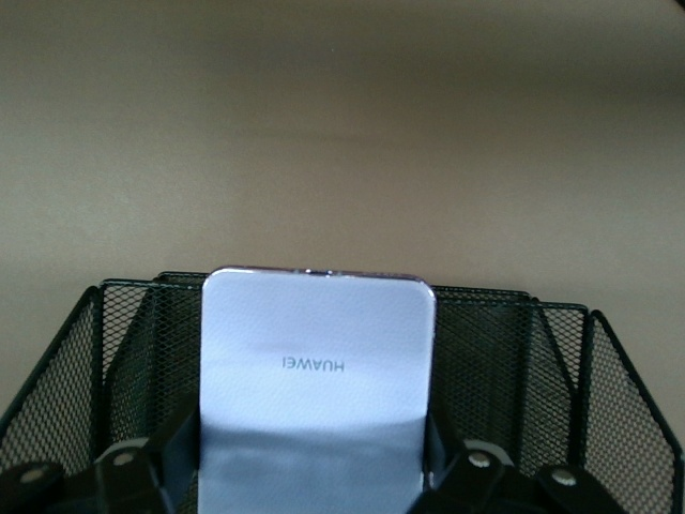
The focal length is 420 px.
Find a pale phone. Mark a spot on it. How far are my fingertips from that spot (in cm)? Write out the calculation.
Where the fingertips would meet: pixel (317, 409), depth ≈ 16.4 cm
Pale phone: pixel (315, 358), depth ≈ 13.1 cm
Forward = object depth − fingertip depth = 13.1 − 16.4 = -3.3 cm
Right of the fingertips ≈ 0.1 cm
Down from the fingertips ≈ -2.8 cm
Straight-line distance = √(forward² + right² + down²) = √((-3.3)² + 0.1² + (-2.8)²) = 4.3 cm
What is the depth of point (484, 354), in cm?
27.1
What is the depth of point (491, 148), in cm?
27.4
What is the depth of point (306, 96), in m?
0.27
